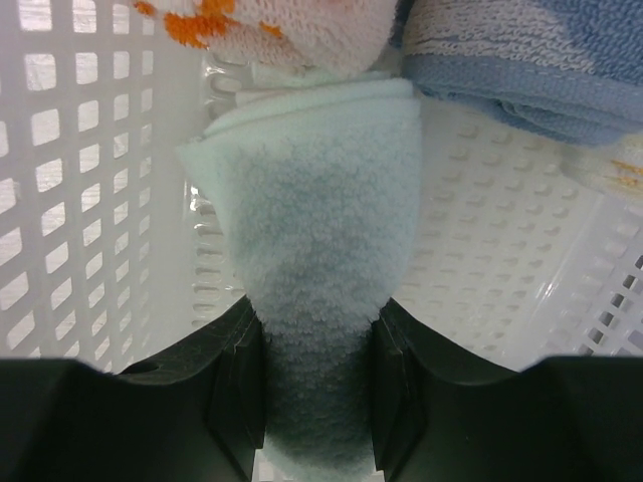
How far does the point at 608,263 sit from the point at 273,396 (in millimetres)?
202

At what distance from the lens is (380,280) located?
0.103 m

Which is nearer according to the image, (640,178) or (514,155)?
(640,178)

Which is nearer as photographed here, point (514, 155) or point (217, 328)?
point (217, 328)

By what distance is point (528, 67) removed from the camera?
88 mm

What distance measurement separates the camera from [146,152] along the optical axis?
0.468 ft

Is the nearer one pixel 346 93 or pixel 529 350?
pixel 346 93

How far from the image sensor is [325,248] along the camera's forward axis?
0.096m

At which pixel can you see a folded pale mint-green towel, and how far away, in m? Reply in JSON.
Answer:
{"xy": [322, 231], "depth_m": 0.095}

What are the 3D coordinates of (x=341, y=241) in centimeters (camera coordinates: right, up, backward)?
(0.5, 0.0, -9.6)

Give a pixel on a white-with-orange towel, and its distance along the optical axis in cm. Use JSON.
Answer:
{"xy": [290, 25], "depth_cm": 7.7}

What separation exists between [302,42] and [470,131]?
0.330 ft

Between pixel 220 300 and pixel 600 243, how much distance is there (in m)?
0.196

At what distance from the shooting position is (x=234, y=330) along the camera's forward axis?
0.096 m

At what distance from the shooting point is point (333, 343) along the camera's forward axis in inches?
4.03

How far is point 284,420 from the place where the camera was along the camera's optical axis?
0.108m

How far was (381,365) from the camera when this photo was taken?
9.6 centimetres

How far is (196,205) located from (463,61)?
4.28 inches

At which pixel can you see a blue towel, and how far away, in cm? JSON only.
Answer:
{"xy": [522, 70], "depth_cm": 8.8}

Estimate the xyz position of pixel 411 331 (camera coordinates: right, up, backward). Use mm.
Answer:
(22, -22, -93)
